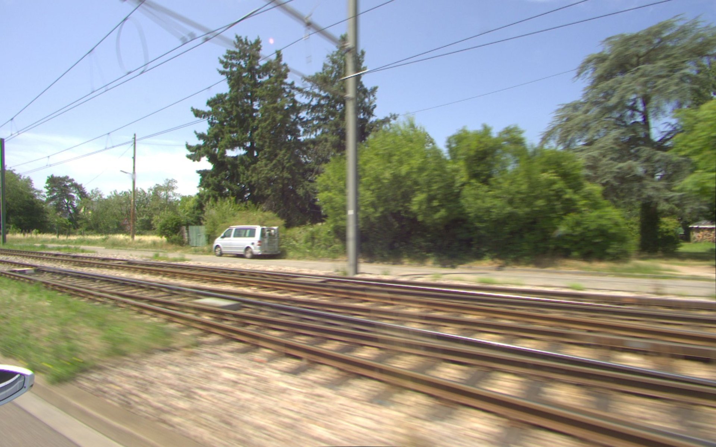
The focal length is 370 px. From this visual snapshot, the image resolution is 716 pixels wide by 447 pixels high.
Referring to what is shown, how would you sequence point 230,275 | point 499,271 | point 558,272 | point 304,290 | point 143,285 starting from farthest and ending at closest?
point 499,271
point 558,272
point 230,275
point 143,285
point 304,290

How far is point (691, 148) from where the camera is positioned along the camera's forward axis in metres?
15.6

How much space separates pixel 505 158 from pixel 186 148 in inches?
1337

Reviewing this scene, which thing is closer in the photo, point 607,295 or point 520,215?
point 607,295

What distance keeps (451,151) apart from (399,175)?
10.0 feet

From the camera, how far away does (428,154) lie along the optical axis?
17375 millimetres

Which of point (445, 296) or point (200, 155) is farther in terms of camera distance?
point (200, 155)

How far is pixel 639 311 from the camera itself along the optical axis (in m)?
6.57

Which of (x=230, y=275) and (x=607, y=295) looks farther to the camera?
(x=230, y=275)

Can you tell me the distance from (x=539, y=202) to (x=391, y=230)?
7.46 meters

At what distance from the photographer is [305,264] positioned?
684 inches

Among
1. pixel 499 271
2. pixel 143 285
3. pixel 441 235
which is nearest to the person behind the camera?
pixel 143 285

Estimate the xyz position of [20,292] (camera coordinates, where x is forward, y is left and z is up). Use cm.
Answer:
(756, 699, -123)

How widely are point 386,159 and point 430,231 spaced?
14.7ft

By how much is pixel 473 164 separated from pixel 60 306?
15.4 m

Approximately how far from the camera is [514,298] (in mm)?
7859

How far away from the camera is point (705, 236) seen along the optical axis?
43991mm

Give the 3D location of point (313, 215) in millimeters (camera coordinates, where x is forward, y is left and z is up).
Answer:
(38304, 4757, 1535)

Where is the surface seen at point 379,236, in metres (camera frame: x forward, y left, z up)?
(20.23, -1.17, -0.33)

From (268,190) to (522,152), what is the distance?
63.5 ft

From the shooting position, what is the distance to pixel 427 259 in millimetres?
18175

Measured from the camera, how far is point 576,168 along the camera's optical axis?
50.0 feet

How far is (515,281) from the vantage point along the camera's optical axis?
11696 mm
